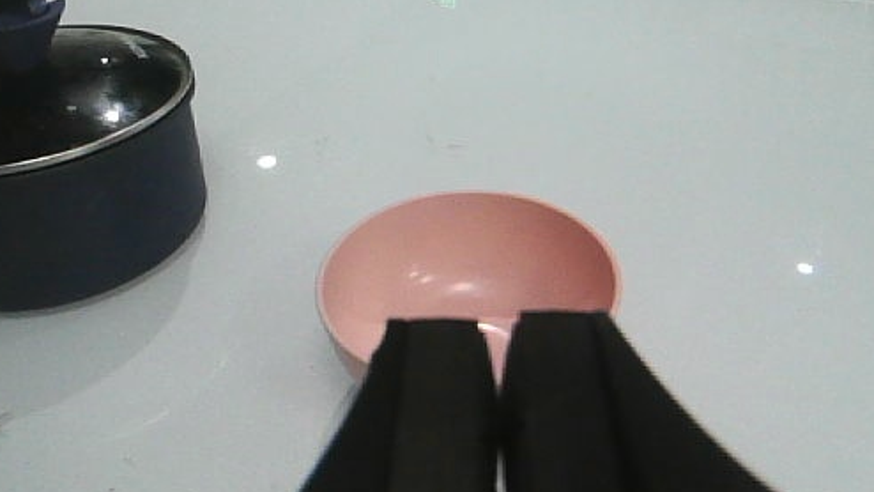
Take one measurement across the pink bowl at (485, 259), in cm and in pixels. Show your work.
Physical size ≈ 13.3 cm
Opposite edges: (318, 286), (615, 278)
Apparent size = √((615 - 318)² + (286 - 278)²) = 297 px
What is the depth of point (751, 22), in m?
0.78
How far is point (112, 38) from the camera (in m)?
0.52
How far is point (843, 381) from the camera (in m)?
0.41
